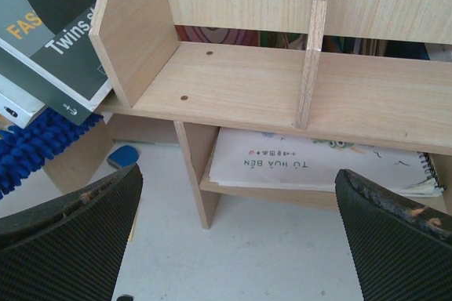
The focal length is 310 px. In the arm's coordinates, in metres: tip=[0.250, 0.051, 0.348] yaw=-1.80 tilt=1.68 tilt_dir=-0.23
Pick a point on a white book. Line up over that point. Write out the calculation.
White book: pixel (11, 100)
Going straight down, the gripper lands: below the image
Offset right in the image ≈ -0.218 m
Offset up in the image ≈ 0.134 m
Image right, in the arm's axes = (cos(yaw), sin(yaw)) = (cos(-1.80), sin(-1.80)) = (-0.227, -0.974)
Image up, in the arm's axes = (-sin(yaw), cos(yaw)) = (0.974, -0.227)
Move = offset right · image right + offset up · image up = -0.218 · (-0.227, -0.974) + 0.134 · (0.974, -0.227) = (0.180, 0.182) m
Target = tip + move = (0.250, 0.051) + (0.180, 0.182) = (0.430, 0.233) m
Distance to move = √(0.180² + 0.182²) = 0.256 m
Lined up already (within 0.02 m)? 0.256 ≥ 0.02, so no
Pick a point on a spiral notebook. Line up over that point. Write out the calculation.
Spiral notebook: pixel (250, 159)
Going straight down, the gripper lands: below the image
Offset right in the image ≈ 0.003 m
Offset up in the image ≈ 0.188 m
Image right, in the arm's axes = (cos(yaw), sin(yaw)) = (cos(-1.80), sin(-1.80)) = (-0.227, -0.974)
Image up, in the arm's axes = (-sin(yaw), cos(yaw)) = (0.974, -0.227)
Move = offset right · image right + offset up · image up = 0.003 · (-0.227, -0.974) + 0.188 · (0.974, -0.227) = (0.182, -0.046) m
Target = tip + move = (0.250, 0.051) + (0.182, -0.046) = (0.432, 0.005) m
Distance to move = √(0.182² + (-0.046)²) = 0.188 m
Lined up already (within 0.02 m)? 0.188 ≥ 0.02, so no
